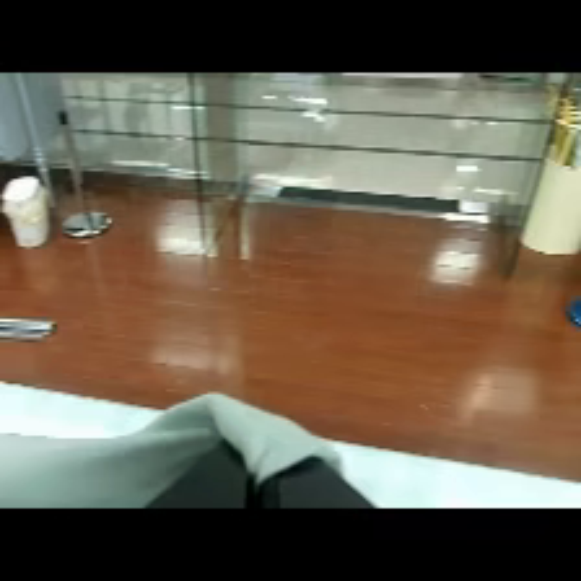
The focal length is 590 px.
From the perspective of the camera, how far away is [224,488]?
14.0cm
